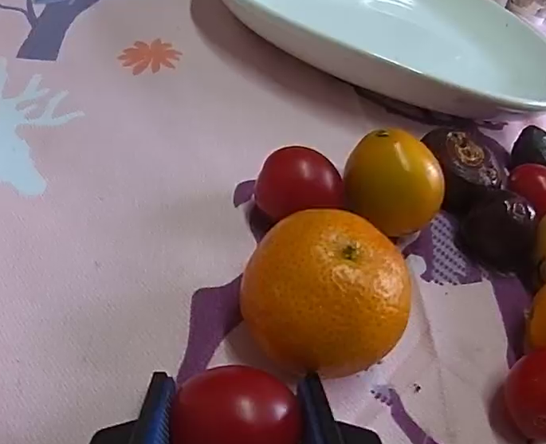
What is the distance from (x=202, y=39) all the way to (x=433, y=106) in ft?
0.423

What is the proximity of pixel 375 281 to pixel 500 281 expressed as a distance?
3.49 inches

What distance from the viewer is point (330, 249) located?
0.120 m

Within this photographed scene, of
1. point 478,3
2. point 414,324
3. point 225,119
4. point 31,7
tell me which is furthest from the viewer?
point 478,3

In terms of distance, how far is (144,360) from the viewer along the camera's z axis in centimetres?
12.7

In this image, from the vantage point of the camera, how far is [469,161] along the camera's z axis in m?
0.195

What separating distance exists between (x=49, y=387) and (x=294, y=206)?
0.093 meters

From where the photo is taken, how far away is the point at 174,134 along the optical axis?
19.7cm

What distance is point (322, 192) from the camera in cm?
15.9

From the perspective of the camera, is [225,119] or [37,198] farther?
[225,119]

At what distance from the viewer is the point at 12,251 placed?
141 mm

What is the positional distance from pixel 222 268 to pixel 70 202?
0.194 feet

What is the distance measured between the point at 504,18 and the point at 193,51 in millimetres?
266

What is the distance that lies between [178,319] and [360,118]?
141mm

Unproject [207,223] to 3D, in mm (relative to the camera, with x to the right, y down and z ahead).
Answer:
(-22, 0, 167)

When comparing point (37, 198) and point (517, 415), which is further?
point (37, 198)

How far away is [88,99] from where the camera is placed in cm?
20.5

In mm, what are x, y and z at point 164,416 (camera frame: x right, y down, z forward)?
(-24, 43, 101)

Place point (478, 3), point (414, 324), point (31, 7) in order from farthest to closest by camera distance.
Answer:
point (478, 3) > point (31, 7) > point (414, 324)

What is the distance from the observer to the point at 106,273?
0.472ft

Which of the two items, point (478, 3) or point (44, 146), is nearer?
point (44, 146)

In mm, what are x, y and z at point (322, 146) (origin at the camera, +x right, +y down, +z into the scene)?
(22, -33, 212)

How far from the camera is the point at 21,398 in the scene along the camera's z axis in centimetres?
10.9
